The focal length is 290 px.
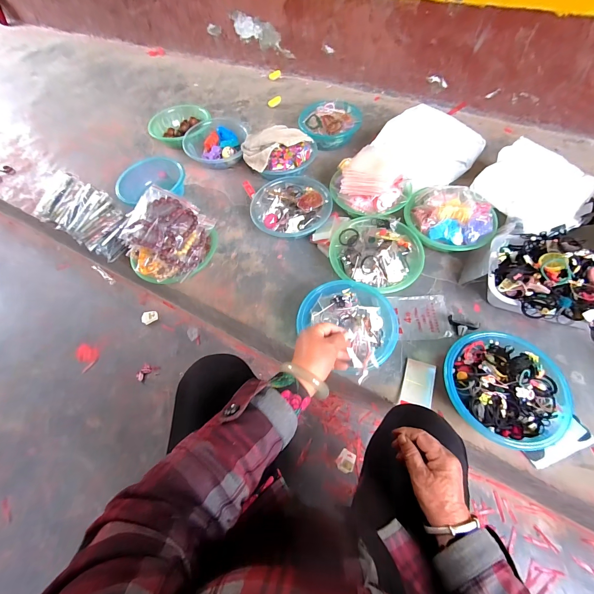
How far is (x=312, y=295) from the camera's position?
0.70m

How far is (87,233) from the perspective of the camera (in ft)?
2.92

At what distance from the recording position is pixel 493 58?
39.83 inches

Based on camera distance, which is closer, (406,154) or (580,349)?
(580,349)

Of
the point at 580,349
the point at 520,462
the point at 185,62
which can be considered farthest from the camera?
the point at 185,62

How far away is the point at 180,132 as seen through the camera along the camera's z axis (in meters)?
1.13

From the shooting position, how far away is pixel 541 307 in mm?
635

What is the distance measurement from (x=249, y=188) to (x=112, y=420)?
2.724ft

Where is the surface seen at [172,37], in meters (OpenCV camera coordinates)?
(-0.656, -1.372, 1.536)

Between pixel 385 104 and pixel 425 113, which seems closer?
pixel 425 113

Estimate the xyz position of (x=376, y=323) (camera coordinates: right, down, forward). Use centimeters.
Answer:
(18.6, 6.2, 67.7)

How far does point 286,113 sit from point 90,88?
103.2cm

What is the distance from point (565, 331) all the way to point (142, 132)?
1.61 m

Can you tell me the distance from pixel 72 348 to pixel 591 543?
147.4cm

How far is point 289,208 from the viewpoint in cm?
84.7

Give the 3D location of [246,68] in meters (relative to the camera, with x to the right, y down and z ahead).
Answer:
(-0.250, -1.133, 1.446)

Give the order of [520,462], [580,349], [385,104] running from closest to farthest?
[520,462] → [580,349] → [385,104]

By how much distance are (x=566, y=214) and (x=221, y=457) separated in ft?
3.53

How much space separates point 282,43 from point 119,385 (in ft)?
5.09

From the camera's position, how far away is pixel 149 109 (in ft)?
4.30

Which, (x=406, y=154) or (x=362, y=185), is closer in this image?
(x=362, y=185)

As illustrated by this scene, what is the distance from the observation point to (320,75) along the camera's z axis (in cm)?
134.7

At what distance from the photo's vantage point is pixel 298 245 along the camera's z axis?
0.87m
